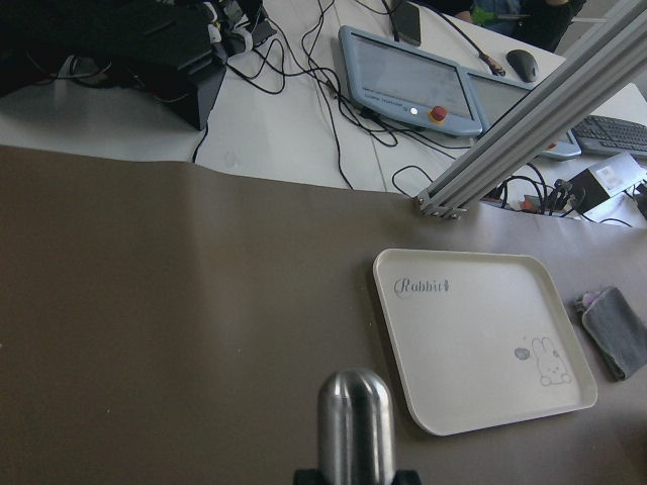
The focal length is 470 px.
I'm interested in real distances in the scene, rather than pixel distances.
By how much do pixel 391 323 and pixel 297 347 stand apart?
0.398 ft

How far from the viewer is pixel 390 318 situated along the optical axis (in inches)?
21.24

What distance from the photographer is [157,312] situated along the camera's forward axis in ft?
1.409

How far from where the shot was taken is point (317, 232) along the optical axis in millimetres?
554

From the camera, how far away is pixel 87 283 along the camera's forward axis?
41.5cm

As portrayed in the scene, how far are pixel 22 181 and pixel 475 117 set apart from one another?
32.41 inches

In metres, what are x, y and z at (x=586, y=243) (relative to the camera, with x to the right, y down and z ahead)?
(0.445, -0.004, 0.796)

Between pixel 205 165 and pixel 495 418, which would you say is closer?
pixel 495 418

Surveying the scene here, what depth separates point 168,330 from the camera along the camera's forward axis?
42.6 centimetres

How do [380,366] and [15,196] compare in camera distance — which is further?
[380,366]

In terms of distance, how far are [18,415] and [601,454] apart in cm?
63.7

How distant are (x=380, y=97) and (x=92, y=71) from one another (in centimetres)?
48.2

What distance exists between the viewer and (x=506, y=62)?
1.242 m

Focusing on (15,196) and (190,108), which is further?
(190,108)

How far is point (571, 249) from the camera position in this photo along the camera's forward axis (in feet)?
2.520

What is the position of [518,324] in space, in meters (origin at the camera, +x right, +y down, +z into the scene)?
(0.259, 0.107, 0.628)

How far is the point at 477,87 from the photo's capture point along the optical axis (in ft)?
3.455

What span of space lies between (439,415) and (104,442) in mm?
329

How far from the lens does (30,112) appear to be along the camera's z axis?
1.909 feet

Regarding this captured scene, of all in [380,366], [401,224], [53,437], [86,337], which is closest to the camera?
[53,437]

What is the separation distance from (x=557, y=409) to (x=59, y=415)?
54.4 centimetres

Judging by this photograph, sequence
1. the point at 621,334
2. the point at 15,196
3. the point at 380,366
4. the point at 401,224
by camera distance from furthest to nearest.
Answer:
the point at 621,334 → the point at 401,224 → the point at 380,366 → the point at 15,196

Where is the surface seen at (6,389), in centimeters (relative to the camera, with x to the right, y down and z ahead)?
(-24.0, 10.9, 35.3)
